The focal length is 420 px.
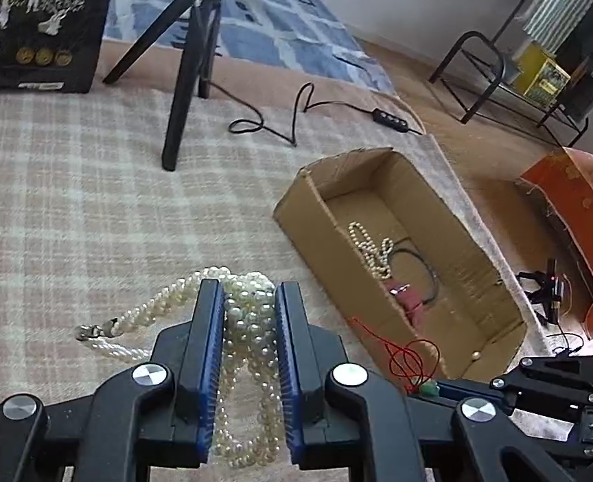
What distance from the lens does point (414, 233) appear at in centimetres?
47.8

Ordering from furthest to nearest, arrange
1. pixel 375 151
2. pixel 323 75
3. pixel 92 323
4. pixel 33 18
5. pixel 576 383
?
pixel 323 75 → pixel 375 151 → pixel 33 18 → pixel 92 323 → pixel 576 383

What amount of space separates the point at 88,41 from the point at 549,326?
1.416 meters

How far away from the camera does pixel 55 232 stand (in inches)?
10.97

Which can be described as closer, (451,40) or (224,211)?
(224,211)

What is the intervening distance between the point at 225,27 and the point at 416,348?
0.576 m

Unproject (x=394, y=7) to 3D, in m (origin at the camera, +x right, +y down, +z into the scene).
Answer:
(0.503, -1.093, 1.766)

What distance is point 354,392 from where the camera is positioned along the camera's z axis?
0.077m

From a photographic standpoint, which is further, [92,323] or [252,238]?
[252,238]

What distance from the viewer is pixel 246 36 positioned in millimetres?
645

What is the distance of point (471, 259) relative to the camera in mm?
444

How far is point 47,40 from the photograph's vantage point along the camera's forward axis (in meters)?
0.306

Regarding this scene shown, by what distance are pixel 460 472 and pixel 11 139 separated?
38.4cm

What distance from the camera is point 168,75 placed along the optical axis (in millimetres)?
453

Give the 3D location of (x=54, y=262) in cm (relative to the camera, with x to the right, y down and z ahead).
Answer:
(-17.0, 2.0, 26.6)

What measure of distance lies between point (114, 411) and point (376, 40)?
215.2 centimetres

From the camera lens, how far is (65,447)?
0.063 m
